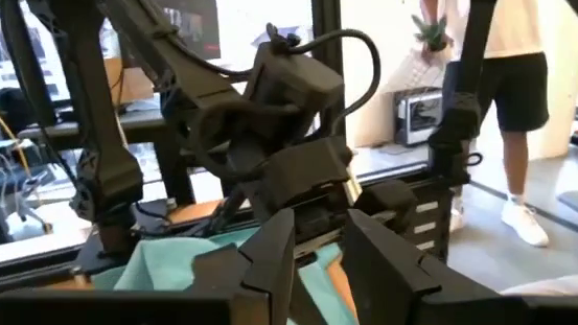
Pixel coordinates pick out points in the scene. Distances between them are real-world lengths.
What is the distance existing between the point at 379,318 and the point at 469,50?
2.078 feet

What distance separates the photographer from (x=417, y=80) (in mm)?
2854

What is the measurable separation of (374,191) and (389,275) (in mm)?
213

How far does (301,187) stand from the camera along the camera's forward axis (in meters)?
0.227

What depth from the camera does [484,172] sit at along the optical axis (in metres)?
2.418

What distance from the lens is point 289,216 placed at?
0.094m

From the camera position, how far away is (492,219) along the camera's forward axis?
1932mm

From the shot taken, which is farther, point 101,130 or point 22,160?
point 22,160

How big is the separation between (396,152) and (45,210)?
279.1cm

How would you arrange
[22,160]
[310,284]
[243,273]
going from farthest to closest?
[22,160]
[310,284]
[243,273]

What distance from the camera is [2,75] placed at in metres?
2.425

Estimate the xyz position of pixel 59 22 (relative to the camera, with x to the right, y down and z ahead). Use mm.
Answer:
(-260, -158, 381)

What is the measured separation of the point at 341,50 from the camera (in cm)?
50.2

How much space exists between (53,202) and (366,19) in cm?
281.4

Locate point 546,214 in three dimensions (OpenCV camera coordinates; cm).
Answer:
(148.8, 30.2, 192.8)

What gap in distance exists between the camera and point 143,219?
0.615m

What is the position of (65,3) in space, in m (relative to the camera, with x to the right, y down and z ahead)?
(-0.251, -0.178, 0.378)

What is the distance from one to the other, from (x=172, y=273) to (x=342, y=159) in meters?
0.315

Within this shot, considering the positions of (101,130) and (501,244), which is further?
(501,244)

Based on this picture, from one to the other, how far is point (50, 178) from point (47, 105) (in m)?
1.979

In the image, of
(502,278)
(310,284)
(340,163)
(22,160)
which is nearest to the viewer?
(340,163)

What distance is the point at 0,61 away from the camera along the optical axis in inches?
94.38

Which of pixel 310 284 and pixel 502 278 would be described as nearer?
pixel 310 284
